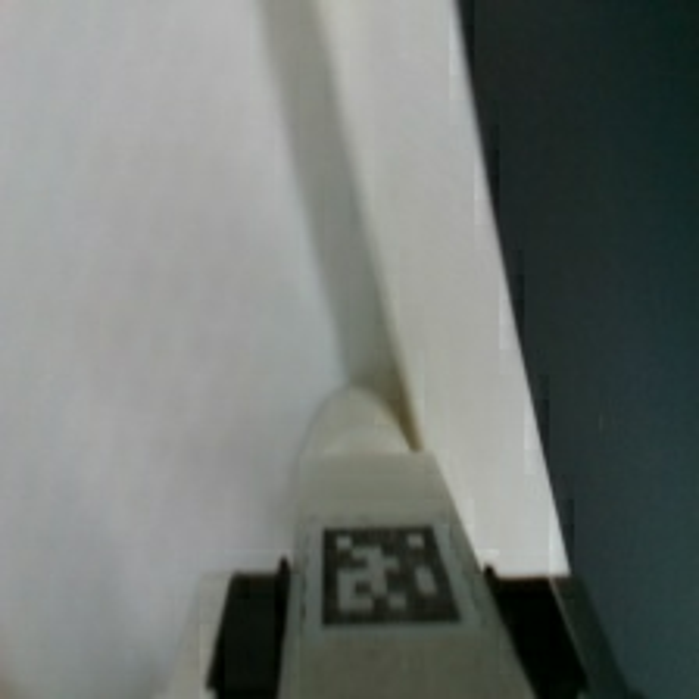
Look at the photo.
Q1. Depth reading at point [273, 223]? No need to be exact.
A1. 0.14 meters

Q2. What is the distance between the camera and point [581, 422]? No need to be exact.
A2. 0.15 meters

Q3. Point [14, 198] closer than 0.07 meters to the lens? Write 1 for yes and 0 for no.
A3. 0

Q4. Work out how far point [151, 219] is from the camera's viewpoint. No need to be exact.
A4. 0.13 meters

